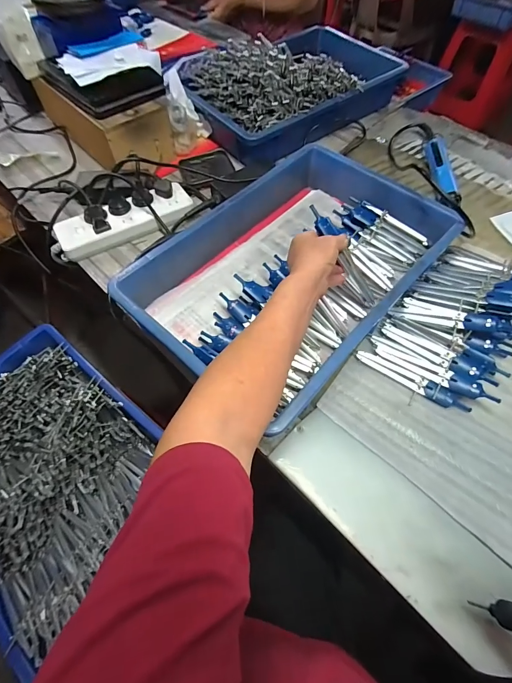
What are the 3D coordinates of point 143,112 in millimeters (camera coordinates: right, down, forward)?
(-206, -421, 607)

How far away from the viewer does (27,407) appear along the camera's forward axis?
1.727 feet

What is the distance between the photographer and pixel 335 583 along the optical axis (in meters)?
0.466

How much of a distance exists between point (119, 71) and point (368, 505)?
29.55 inches

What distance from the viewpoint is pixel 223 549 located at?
16.9 centimetres

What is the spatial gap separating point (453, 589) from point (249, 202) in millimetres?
539

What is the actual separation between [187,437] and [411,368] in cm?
32.0

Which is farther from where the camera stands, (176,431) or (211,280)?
(211,280)

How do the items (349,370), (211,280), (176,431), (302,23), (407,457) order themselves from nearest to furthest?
(176,431)
(407,457)
(349,370)
(211,280)
(302,23)

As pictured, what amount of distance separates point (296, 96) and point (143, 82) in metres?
0.280

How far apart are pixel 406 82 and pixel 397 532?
1403mm

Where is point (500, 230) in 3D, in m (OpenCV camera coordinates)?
(0.422, -0.191, 0.569)

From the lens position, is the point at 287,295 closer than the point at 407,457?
Yes

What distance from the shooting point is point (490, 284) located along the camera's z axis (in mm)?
451

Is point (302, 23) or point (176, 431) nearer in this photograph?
point (176, 431)

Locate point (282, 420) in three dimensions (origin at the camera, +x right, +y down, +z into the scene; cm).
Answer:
(2.7, 7.9, 33.1)

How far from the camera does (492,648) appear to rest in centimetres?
29.5

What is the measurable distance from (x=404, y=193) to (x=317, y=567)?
1.873ft

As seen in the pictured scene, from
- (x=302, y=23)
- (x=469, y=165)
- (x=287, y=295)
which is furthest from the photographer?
(x=302, y=23)

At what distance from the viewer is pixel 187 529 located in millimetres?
175

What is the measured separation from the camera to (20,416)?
1.716 feet

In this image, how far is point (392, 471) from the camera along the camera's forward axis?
0.370 meters

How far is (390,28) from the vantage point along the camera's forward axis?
165.3 cm
